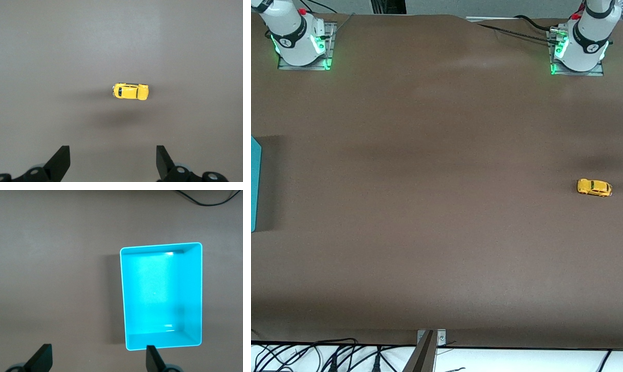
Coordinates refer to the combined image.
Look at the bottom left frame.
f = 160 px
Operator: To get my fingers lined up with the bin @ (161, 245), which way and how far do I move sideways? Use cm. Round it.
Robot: Around 16cm to the right.
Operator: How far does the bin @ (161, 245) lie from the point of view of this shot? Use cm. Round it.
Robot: Somewhere near 47cm.
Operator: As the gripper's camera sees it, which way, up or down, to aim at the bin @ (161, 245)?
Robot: Up, in the camera frame.
